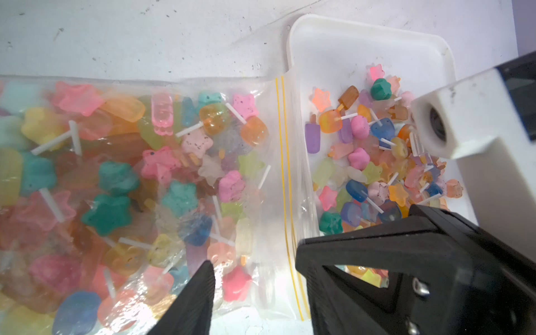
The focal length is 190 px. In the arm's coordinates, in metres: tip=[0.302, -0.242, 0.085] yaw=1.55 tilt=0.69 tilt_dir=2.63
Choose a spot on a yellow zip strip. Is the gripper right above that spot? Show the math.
Yellow zip strip: at (276, 78)
Where the gripper would land: (237, 242)
Offset right in the picture ≈ 0.035 m
Offset up in the picture ≈ 0.137 m
Picture right, in the arm's axes = (cos(yaw), sin(yaw)) = (cos(1.55), sin(1.55)) = (0.021, 1.000)
Picture up, in the arm's axes = (-sin(yaw), cos(yaw)) = (-1.000, 0.021)
Move = offset right * picture right + offset up * picture up = 0.035 * (0.021, 1.000) + 0.137 * (-1.000, 0.021) = (-0.136, 0.038) m
Goal = tip + move = (0.302, -0.242) + (-0.136, 0.038) = (0.166, -0.204) m
Distance to move = sqrt((-0.136)^2 + 0.038^2) = 0.141 m
Lined up (within 0.02 m)? 0.141 >= 0.02, so no
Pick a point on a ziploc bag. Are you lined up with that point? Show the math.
Ziploc bag: at (127, 201)
Where the gripper would land: (237, 242)
Offset right in the picture ≈ -0.073 m
Offset up in the picture ≈ 0.032 m
Picture right, in the arm's axes = (cos(yaw), sin(yaw)) = (cos(1.55), sin(1.55)) = (0.021, 1.000)
Picture up, in the arm's axes = (-sin(yaw), cos(yaw)) = (-1.000, 0.021)
Move = offset right * picture right + offset up * picture up = -0.073 * (0.021, 1.000) + 0.032 * (-1.000, 0.021) = (-0.034, -0.072) m
Goal = tip + move = (0.302, -0.242) + (-0.034, -0.072) = (0.268, -0.314) m
Distance to move = sqrt((-0.034)^2 + (-0.072)^2) = 0.080 m
Lined up (within 0.02 m)? 0.080 >= 0.02, so no
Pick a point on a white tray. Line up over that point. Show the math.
White tray: at (332, 47)
Where the gripper would land: (237, 242)
Offset right in the picture ≈ 0.099 m
Offset up in the picture ≈ 0.181 m
Picture right, in the arm's axes = (cos(yaw), sin(yaw)) = (cos(1.55), sin(1.55)) = (0.021, 1.000)
Picture up, in the arm's axes = (-sin(yaw), cos(yaw)) = (-1.000, 0.021)
Move = offset right * picture right + offset up * picture up = 0.099 * (0.021, 1.000) + 0.181 * (-1.000, 0.021) = (-0.179, 0.103) m
Goal = tip + move = (0.302, -0.242) + (-0.179, 0.103) = (0.123, -0.139) m
Distance to move = sqrt((-0.179)^2 + 0.103^2) = 0.207 m
Lined up already (within 0.02 m)? 0.207 >= 0.02, so no
